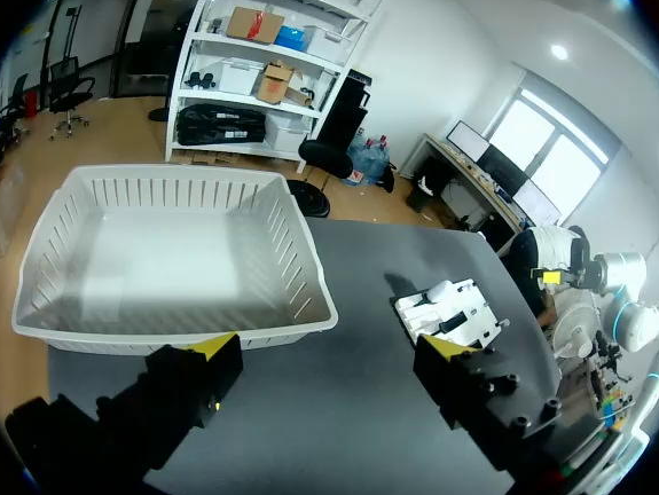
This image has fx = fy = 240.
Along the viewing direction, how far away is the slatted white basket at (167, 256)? around 26 cm
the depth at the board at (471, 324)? around 41 cm
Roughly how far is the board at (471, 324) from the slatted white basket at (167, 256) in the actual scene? around 54 cm
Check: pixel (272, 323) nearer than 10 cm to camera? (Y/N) N
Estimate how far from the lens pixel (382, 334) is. around 32 cm
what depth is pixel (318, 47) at around 123 cm
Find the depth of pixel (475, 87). around 217 cm
